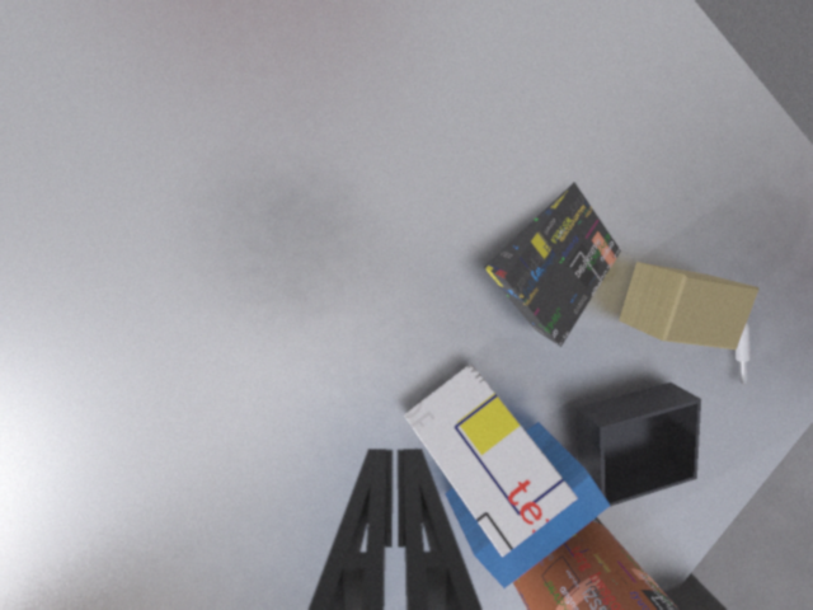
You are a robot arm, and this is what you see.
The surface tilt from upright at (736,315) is 90°.
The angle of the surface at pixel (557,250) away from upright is 68°.
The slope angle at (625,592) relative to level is 90°.
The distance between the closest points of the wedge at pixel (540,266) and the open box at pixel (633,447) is 6 centimeters.
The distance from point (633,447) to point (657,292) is 11 centimeters.
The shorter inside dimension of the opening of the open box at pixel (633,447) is 5 centimeters.
